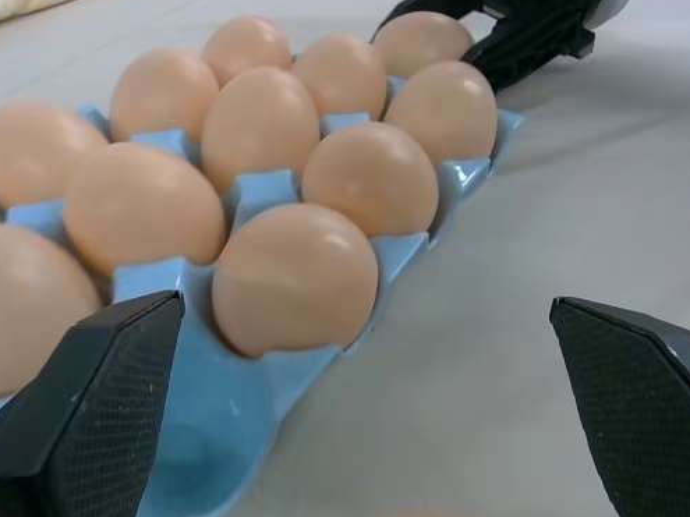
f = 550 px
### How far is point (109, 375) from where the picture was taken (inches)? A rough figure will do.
around 3 inches

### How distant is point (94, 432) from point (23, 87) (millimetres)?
around 336 millimetres

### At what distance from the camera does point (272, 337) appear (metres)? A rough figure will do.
around 0.13 metres

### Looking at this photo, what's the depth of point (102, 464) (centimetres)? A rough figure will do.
around 7 centimetres

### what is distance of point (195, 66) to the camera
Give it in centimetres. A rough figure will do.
around 20 centimetres

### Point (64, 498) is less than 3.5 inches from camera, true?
yes

